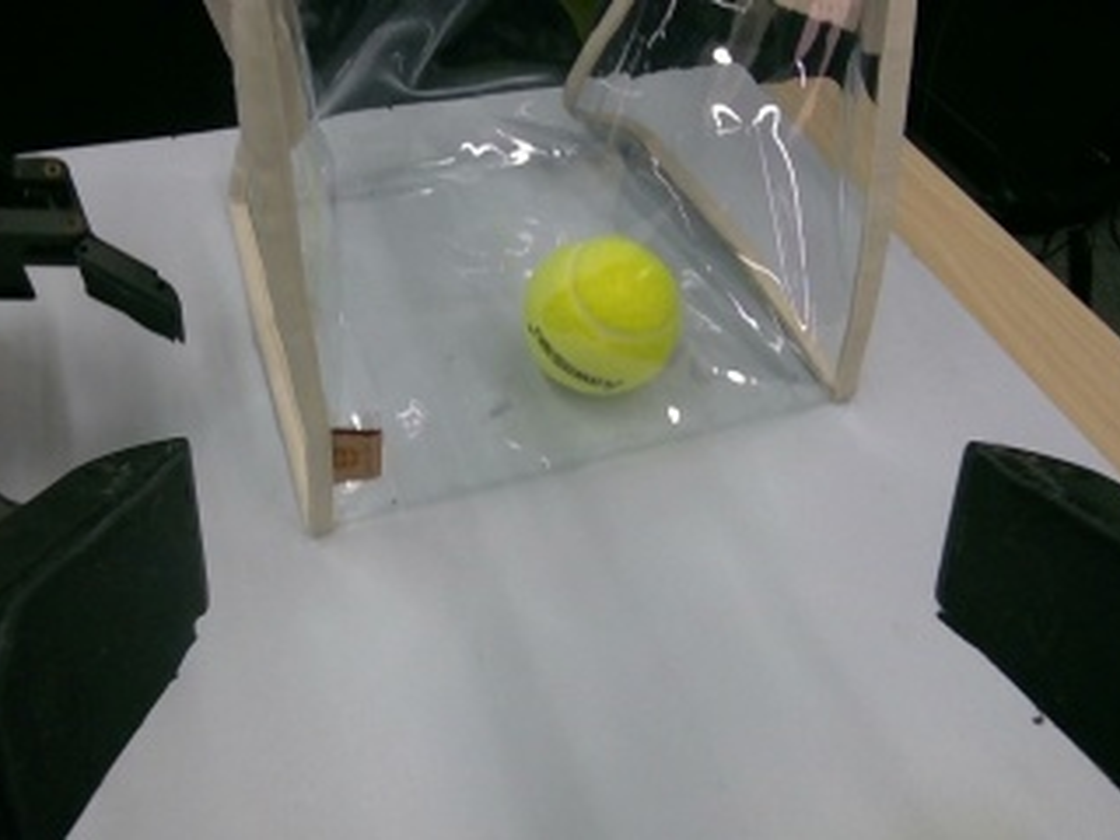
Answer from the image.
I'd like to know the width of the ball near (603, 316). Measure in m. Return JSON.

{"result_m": 0.062}

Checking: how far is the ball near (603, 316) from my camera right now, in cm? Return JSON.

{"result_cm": 30.0}

